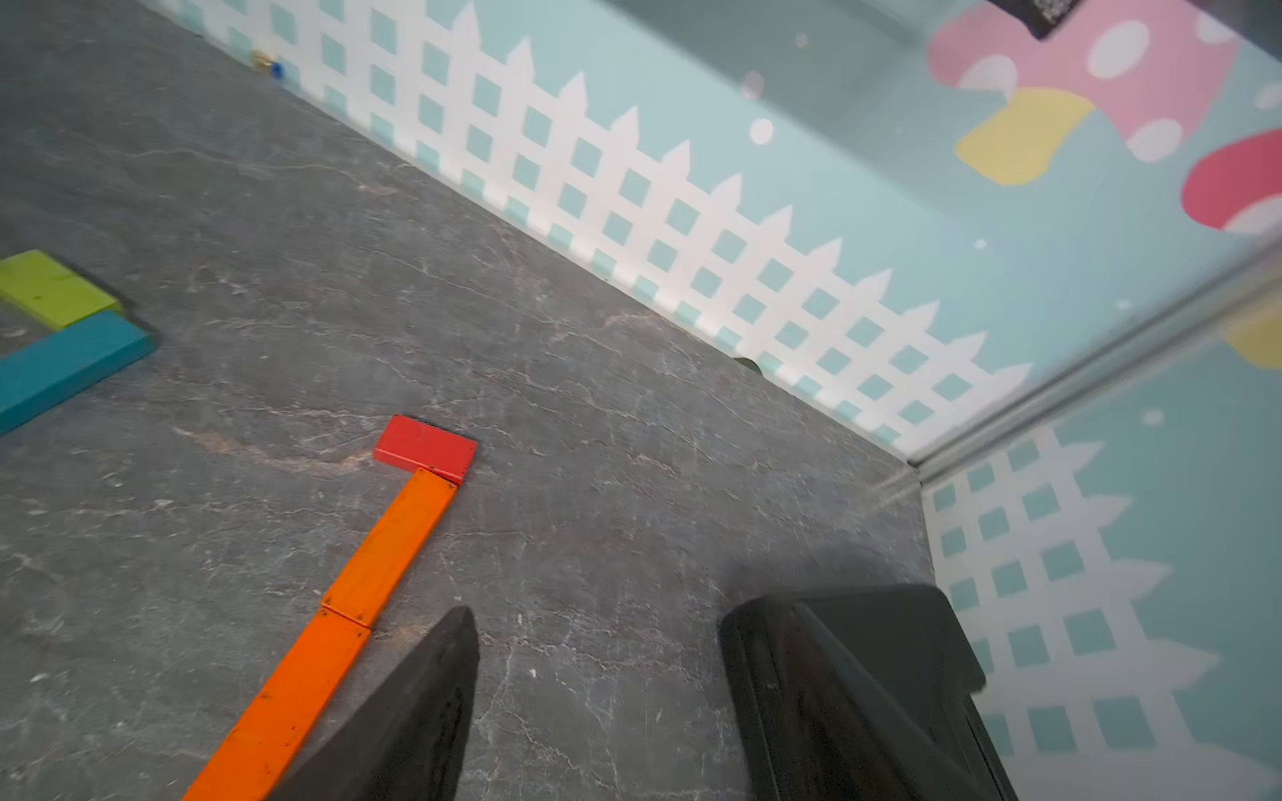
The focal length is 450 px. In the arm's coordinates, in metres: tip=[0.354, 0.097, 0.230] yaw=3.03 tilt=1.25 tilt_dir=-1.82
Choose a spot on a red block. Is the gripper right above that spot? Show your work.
Red block: pixel (426, 448)
Going straight down, the gripper lands at: (476, 761)
Gap right in the image ≈ -0.077 m
Gap up in the image ≈ 0.160 m
Image right, in the arm's axes = (cos(yaw), sin(yaw)) = (cos(3.03), sin(3.03)) = (-0.994, 0.111)
Image up, in the arm's axes = (-sin(yaw), cos(yaw)) = (-0.111, -0.994)
Move = gap right · image right + gap up · image up = -0.077 · (-0.994, 0.111) + 0.160 · (-0.111, -0.994) = (0.059, -0.168) m
Goal = tip + move = (0.354, 0.097) + (0.059, -0.168) = (0.413, -0.071) m
Length of the move = √(0.059² + (-0.168)²) = 0.178 m
Lined up (within 0.02 m)? 0.178 ≥ 0.02, so no
